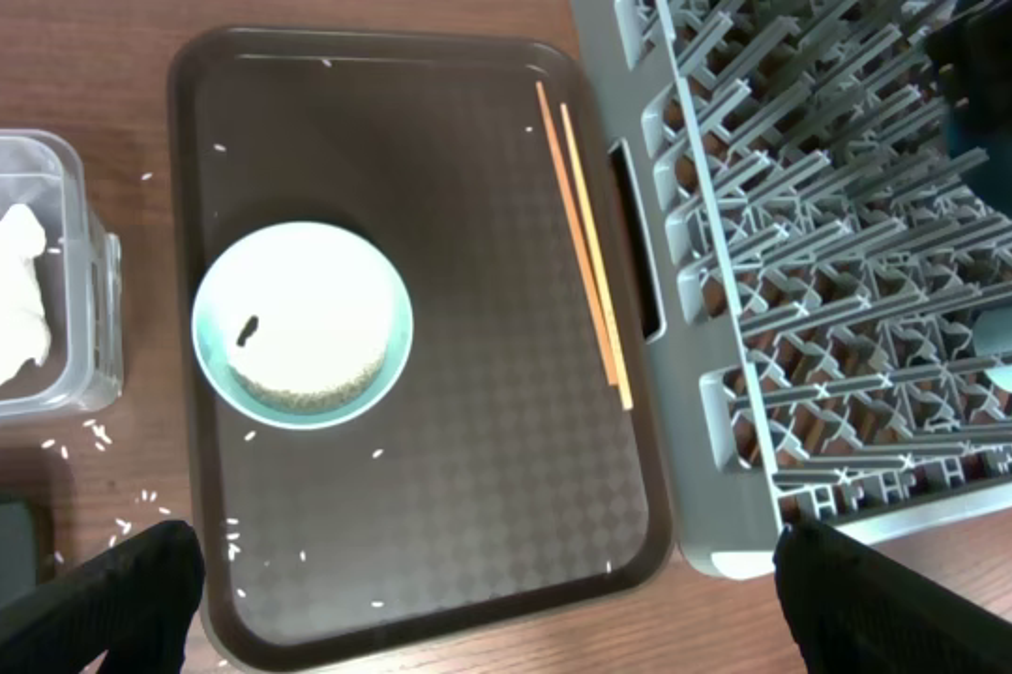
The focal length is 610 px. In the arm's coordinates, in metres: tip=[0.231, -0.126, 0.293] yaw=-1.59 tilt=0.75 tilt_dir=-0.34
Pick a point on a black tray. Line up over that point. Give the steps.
Black tray: pixel (499, 523)
Going straight down, the gripper lands at: (351, 503)
Gap right in the image ≈ 0.095 m
Gap up in the image ≈ -0.012 m
Image right, in the arm's axes = (cos(yaw), sin(yaw)) = (cos(-1.59), sin(-1.59)) = (-0.019, -1.000)
Image up, in the arm's axes = (-sin(yaw), cos(yaw)) = (1.000, -0.019)
Move = gap right × image right + gap up × image up = 0.095 × (-0.019, -1.000) + (-0.012) × (1.000, -0.019) = (-0.014, -0.095) m
New position = tip + move = (0.231, -0.126) + (-0.014, -0.095) = (0.217, -0.221) m
Length of the move = √((-0.014)² + (-0.095)²) = 0.096 m
Lined up already (within 0.02 m)? 0.096 ≥ 0.02, so no
